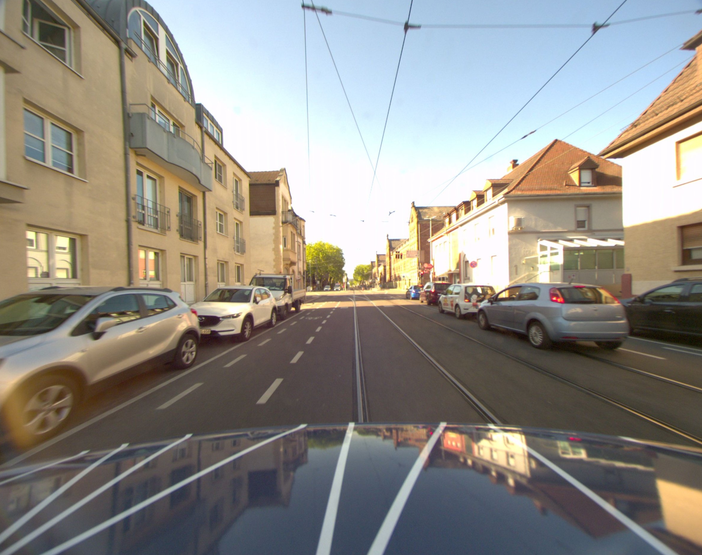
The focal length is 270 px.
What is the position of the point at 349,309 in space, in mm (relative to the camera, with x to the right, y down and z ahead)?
(-91, 2138, 18147)

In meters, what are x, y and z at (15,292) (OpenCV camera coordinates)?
(-6.97, 0.33, 5.65)

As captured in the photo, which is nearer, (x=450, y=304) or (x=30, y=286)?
(x=30, y=286)

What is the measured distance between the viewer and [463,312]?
10574mm

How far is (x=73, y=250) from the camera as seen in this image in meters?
7.10

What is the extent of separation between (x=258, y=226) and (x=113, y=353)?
2319 centimetres

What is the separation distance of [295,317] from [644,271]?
15324mm

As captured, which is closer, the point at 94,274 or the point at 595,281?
the point at 94,274

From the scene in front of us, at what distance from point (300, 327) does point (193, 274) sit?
5580mm

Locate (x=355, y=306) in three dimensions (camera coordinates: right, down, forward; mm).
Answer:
(360, 2201, 19968)

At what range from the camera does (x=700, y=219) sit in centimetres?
879

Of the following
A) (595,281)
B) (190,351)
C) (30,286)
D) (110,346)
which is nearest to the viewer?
(110,346)

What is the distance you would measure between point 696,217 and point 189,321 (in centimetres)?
1532

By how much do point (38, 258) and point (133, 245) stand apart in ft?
8.13

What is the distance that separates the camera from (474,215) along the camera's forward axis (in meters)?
24.6

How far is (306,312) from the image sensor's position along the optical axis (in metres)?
16.8

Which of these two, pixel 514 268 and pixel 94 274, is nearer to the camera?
pixel 94 274

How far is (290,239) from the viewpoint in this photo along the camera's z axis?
26825mm

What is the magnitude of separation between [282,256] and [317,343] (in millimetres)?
19578

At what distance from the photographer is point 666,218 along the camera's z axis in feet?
32.0

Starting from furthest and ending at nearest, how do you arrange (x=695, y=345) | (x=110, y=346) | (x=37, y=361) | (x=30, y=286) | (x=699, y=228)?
(x=699, y=228)
(x=695, y=345)
(x=30, y=286)
(x=110, y=346)
(x=37, y=361)

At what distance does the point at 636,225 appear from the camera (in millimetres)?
10819

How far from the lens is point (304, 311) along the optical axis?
18.0 metres
